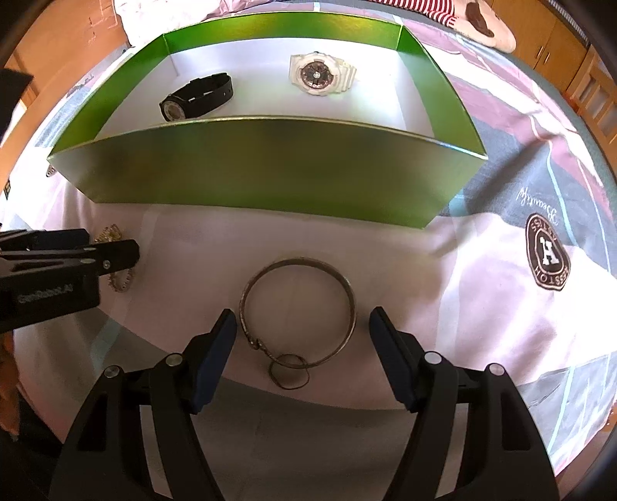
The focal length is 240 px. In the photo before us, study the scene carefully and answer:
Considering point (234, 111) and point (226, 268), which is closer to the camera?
point (226, 268)

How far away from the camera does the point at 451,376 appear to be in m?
0.060

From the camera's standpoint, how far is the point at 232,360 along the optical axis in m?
0.116

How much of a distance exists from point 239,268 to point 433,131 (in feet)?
0.492

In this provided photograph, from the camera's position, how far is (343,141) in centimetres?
8.5

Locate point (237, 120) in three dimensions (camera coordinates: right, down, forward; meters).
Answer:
(-0.025, -0.050, 0.078)

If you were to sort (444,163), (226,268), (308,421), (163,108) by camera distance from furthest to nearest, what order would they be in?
(163,108) → (226,268) → (308,421) → (444,163)

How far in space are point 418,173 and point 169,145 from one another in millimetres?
116

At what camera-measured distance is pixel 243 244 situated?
138 millimetres

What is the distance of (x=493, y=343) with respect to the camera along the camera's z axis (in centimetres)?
11.5

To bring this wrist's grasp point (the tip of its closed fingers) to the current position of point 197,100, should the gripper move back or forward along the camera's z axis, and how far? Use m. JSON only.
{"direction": "forward", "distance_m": 0.029}

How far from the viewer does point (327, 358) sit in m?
0.117

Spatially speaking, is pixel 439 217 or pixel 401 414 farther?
pixel 439 217

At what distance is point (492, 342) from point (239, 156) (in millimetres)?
190

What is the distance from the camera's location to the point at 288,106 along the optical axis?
0.597 feet

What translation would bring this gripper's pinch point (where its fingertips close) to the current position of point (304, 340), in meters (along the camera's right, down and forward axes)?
(-0.001, 0.011, -0.009)

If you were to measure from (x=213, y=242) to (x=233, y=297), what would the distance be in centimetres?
3.7

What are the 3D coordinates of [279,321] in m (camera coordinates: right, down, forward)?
(-0.014, 0.038, 0.124)

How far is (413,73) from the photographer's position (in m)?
0.144

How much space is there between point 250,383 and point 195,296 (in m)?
0.059

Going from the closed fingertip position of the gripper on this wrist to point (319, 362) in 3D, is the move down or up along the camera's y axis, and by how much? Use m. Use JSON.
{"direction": "down", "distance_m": 0.022}

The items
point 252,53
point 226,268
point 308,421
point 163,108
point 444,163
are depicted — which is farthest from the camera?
point 252,53

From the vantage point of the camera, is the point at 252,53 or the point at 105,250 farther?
the point at 252,53

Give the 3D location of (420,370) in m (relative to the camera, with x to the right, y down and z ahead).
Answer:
(0.041, 0.042, 0.069)

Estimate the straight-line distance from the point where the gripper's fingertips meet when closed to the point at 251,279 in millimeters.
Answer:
37

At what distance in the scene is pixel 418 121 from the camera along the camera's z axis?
148 millimetres

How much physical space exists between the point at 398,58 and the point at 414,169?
195 mm
